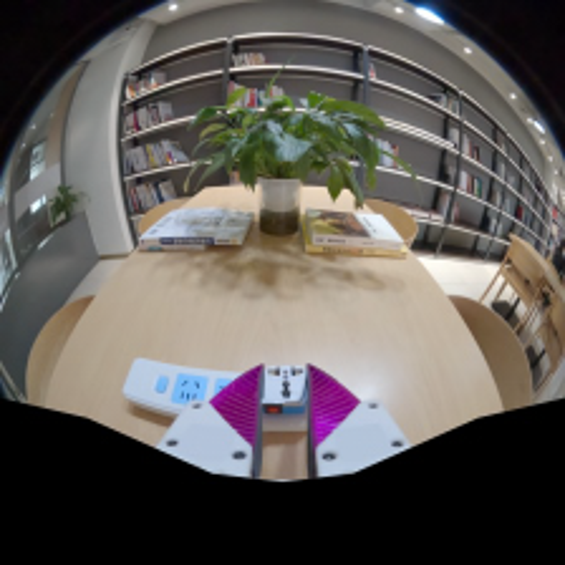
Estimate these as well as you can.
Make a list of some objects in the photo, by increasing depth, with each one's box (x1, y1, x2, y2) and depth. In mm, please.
- white power strip: [124, 358, 308, 431]; 170 mm
- book: [300, 214, 409, 257]; 432 mm
- book: [305, 209, 404, 250]; 446 mm
- book: [139, 207, 255, 250]; 469 mm
- wooden chair: [139, 197, 189, 235]; 743 mm
- wooden chair: [366, 199, 419, 247]; 811 mm

